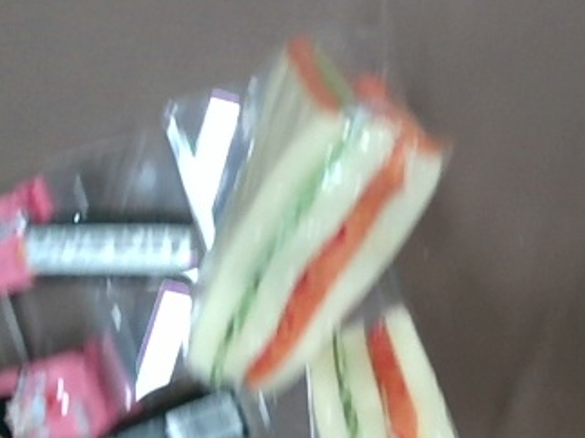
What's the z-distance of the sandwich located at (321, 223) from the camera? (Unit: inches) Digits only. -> 9.0
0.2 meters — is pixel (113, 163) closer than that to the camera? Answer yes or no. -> No
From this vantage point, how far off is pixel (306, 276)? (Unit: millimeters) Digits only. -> 248
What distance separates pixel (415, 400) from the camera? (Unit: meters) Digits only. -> 0.273
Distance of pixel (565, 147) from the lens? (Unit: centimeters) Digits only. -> 44.7
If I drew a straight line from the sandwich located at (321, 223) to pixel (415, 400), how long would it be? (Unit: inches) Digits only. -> 3.6
